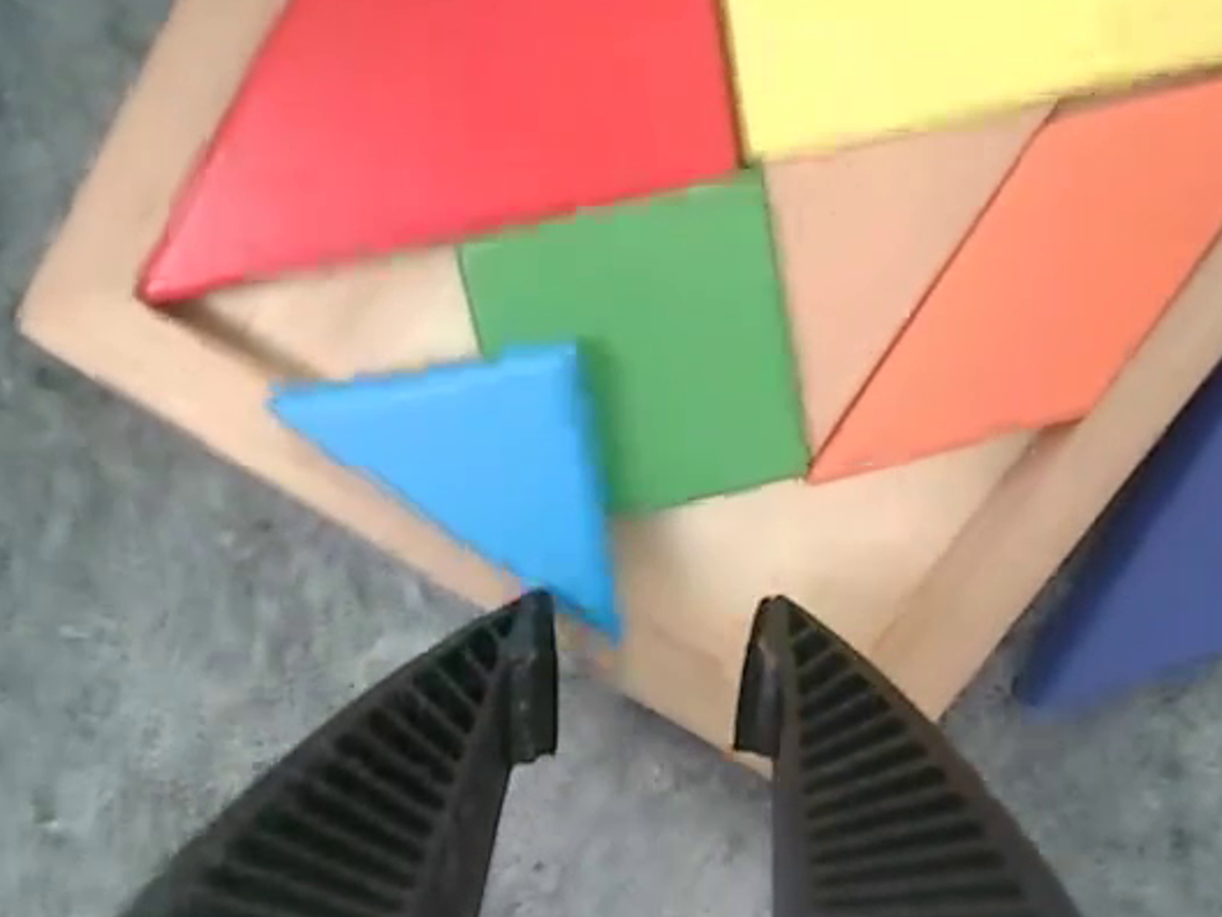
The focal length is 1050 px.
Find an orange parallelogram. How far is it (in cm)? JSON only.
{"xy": [1077, 258], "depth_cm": 12.7}
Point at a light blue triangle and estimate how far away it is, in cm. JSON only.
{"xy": [477, 455], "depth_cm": 12.2}
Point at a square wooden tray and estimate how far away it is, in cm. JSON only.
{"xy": [93, 304], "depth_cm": 11.9}
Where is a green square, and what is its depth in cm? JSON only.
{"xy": [637, 336], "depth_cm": 12.5}
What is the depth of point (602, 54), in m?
0.12
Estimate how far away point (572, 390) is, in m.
0.12
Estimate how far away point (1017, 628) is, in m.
0.15
